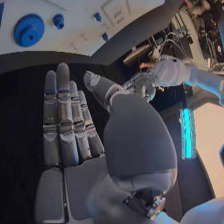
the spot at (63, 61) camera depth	10.9 inches
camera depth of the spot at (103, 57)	19.2 inches
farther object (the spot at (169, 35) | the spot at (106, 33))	the spot at (169, 35)
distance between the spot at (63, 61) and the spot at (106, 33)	7.6 inches
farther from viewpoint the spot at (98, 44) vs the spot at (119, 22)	the spot at (98, 44)
